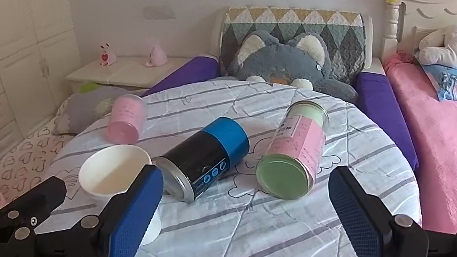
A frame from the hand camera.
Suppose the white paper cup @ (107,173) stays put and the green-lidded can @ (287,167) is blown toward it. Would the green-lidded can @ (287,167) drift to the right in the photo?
no
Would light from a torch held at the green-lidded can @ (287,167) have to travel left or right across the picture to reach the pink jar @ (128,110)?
left
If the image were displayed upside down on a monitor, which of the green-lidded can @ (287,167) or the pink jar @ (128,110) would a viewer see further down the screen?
the pink jar
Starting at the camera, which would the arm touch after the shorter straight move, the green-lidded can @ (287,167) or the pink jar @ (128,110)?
the green-lidded can
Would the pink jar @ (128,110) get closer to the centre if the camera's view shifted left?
yes
